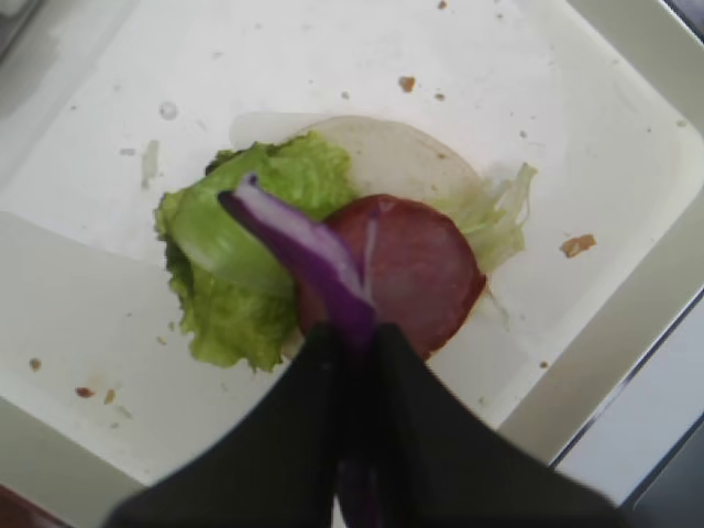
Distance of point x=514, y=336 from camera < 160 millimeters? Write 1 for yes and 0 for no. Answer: 0
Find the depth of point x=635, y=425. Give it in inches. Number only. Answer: 8.9
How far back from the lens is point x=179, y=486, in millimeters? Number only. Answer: 60
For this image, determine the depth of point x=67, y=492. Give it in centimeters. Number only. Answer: 18.6
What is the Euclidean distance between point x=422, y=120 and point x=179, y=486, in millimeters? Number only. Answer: 155
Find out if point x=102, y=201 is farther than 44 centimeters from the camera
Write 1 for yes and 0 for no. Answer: 0
